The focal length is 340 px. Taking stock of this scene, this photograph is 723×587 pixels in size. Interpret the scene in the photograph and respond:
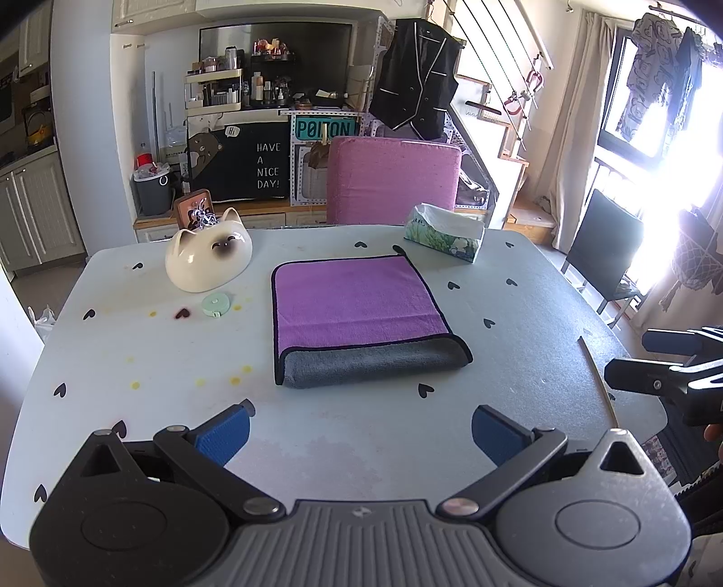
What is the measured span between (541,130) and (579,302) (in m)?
2.460

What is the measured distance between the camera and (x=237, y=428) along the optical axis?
0.125 m

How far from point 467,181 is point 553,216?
110.2 cm

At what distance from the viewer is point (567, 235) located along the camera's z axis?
2454 mm

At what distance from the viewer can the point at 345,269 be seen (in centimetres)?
66.1

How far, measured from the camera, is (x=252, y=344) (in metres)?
0.503

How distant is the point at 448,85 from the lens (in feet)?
4.801

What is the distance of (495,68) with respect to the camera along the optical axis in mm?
1452

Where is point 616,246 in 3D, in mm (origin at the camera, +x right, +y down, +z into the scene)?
(1252, -402, 1260)

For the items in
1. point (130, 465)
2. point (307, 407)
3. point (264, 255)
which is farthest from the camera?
point (264, 255)

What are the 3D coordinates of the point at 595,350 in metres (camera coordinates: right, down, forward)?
(0.492, 0.045, 0.578)

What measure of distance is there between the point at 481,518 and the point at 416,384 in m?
0.431

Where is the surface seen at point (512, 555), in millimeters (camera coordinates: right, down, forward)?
(26, 39, 44)

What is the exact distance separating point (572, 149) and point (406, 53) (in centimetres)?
172.8

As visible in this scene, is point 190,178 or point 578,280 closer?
point 190,178

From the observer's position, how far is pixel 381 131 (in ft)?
5.425

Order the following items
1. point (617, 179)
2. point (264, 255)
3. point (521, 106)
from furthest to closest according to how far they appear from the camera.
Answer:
point (617, 179) → point (521, 106) → point (264, 255)

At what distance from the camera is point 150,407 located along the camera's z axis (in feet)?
1.301

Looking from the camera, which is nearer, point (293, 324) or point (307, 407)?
point (307, 407)

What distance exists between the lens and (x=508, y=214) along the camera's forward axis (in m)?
2.293

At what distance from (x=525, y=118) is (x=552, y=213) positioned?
104.3 centimetres

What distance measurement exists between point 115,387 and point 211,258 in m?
0.275

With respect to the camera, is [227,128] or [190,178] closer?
[227,128]
